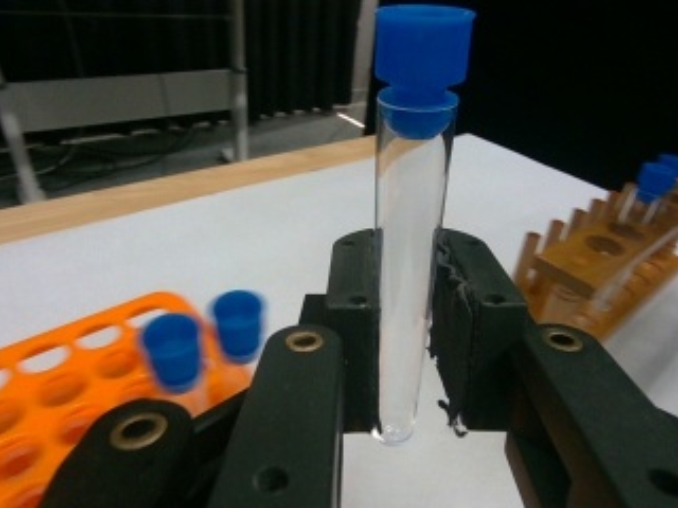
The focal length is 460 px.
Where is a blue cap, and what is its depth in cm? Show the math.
Pixel: (170, 335)
Endpoints: (168, 314), (175, 392)
Apparent size = √((175 - 168)² + (392 - 314)²) = 78 px
Physical size ≈ 2.2 cm
Depth = focal length × physical size / apparent size = 460 × 2.2 / 78 = 13.0 cm
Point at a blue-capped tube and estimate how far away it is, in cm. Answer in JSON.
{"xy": [422, 32], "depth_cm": 6.1}
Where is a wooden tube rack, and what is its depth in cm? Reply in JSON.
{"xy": [592, 271], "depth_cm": 23.5}
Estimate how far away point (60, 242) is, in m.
0.34
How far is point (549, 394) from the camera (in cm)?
6.3
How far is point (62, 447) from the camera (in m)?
0.17
